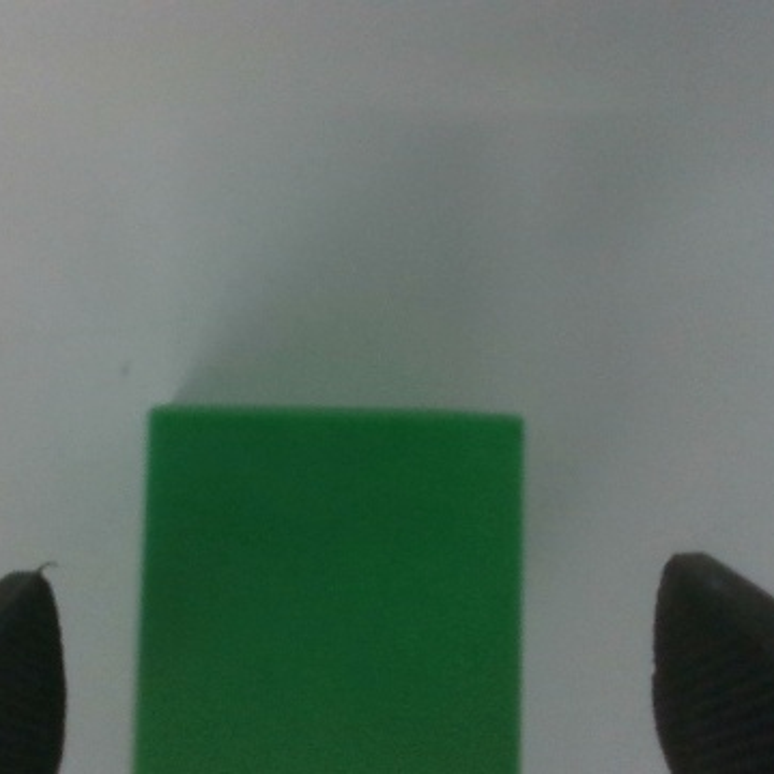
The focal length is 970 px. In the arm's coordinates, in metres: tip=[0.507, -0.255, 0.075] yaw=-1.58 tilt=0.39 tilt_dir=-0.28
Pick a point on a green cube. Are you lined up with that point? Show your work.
Green cube: pixel (334, 581)
Where the gripper would land: (353, 604)
Error right in the picture: about -0.002 m
Error up in the picture: about 0.003 m
Picture right, in the arm's axes = (cos(yaw), sin(yaw)) = (cos(-1.58), sin(-1.58)) = (-0.009, -1.000)
Picture up, in the arm's axes = (-sin(yaw), cos(yaw)) = (1.000, -0.009)
Move = error right * picture right + error up * picture up = -0.002 * (-0.009, -1.000) + 0.003 * (1.000, -0.009) = (0.003, 0.002) m
New position = tip + move = (0.507, -0.255) + (0.003, 0.002) = (0.510, -0.253) m
Length of the move = sqrt(0.003^2 + 0.002^2) = 0.004 m
Lined up (within 0.02 m)? 0.004 < 0.02, so yes
